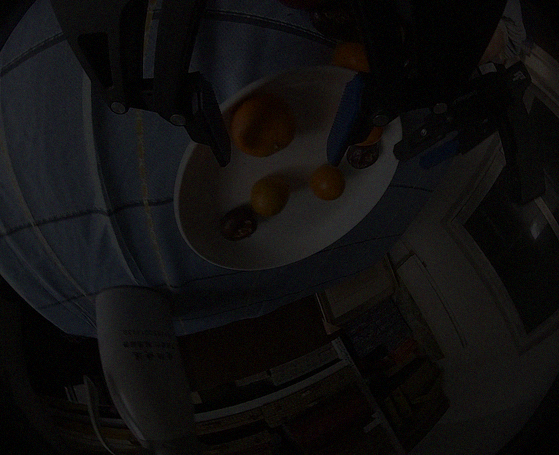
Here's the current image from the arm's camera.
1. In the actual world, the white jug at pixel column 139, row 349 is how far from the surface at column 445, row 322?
1601 mm
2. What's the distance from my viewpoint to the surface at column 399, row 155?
165 mm
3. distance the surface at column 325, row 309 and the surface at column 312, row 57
1180 mm
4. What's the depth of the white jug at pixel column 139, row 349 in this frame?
200 mm
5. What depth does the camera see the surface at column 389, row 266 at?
1361 mm
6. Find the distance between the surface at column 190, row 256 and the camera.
265 mm
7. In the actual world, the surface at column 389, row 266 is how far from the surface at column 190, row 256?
1454 mm
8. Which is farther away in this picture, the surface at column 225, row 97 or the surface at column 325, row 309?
the surface at column 325, row 309
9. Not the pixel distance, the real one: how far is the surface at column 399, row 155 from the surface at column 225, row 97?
156 mm
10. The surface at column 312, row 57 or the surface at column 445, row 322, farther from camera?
the surface at column 445, row 322
